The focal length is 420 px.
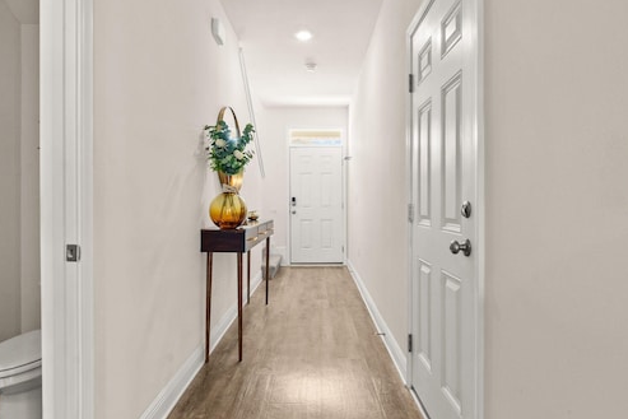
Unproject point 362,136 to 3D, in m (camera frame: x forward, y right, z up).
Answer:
(4.85, 0.57, 0.85)

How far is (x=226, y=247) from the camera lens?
271 cm

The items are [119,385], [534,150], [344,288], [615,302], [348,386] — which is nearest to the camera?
[615,302]

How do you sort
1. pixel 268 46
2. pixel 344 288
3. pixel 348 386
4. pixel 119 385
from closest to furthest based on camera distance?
1. pixel 119 385
2. pixel 348 386
3. pixel 268 46
4. pixel 344 288

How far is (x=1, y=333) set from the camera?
238 centimetres

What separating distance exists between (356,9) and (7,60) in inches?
98.3

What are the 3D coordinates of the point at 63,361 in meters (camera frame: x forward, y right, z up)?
(1.36, -0.81, -0.49)

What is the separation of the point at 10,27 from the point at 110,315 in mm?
1979

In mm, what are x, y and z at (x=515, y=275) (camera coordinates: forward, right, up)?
(1113, 540, -177)

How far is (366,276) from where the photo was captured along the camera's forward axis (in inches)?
177

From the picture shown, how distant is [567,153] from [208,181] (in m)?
2.51

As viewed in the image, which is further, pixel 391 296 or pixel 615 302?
pixel 391 296

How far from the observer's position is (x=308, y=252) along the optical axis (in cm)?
683

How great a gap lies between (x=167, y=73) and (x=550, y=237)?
1948 mm

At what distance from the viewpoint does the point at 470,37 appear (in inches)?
53.7

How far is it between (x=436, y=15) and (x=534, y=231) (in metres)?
1.19

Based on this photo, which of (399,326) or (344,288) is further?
(344,288)

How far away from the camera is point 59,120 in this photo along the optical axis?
135cm

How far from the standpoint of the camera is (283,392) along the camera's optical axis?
2251mm

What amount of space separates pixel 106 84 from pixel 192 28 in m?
1.27

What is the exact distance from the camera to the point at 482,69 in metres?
1.27

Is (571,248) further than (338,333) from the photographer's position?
No

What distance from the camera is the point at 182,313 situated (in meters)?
2.39
